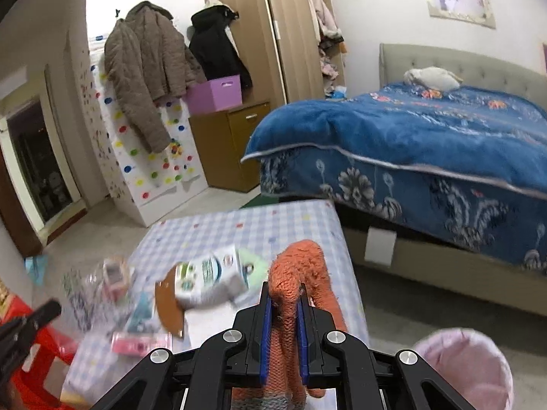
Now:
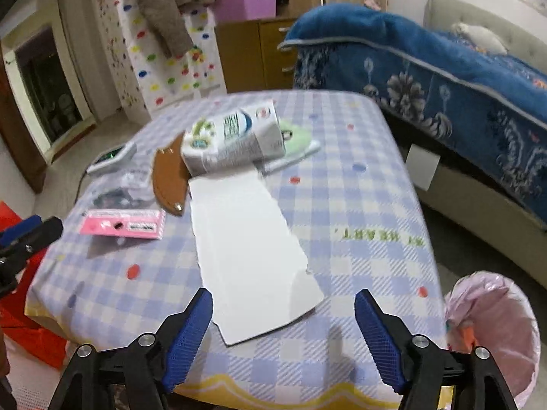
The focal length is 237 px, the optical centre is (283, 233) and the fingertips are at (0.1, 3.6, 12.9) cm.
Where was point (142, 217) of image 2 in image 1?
[156, 340]
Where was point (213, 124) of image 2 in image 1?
[195, 267]
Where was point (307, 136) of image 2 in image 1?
[265, 265]
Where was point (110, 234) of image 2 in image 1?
[136, 354]
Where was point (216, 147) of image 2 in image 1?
[199, 289]
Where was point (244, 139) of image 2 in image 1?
[217, 287]
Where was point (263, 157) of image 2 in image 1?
[232, 295]
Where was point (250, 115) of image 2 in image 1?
[220, 262]
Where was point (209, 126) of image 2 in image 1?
[191, 269]
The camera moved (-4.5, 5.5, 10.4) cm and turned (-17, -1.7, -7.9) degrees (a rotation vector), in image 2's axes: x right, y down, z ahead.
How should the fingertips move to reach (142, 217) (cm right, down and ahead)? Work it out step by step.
Match in image 1: (156, 340)
Lens distortion: too large to triangulate
Estimated depth ~ 19.8 cm
Right of the camera ~ -13.6 cm
Down from the camera ~ -1.5 cm
From the fingertips = (right, down, depth) - fingertips = (-13.6, -1.5, 19.8) - (0.1, 3.6, 12.9) = (-13.7, -5.1, 6.9) cm
Between the fingers? no
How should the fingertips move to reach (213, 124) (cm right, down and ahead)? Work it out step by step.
Match in image 1: (195, 267)
Lens distortion: too large to triangulate
Estimated depth ~ 23.8 cm
Right of the camera ~ -7.9 cm
Down from the camera ~ -12.2 cm
From the fingertips = (right, down, depth) - fingertips = (-7.9, -12.2, 23.8) - (0.1, 3.6, 12.9) = (-8.0, -15.8, 10.9) cm
Between the fingers? no
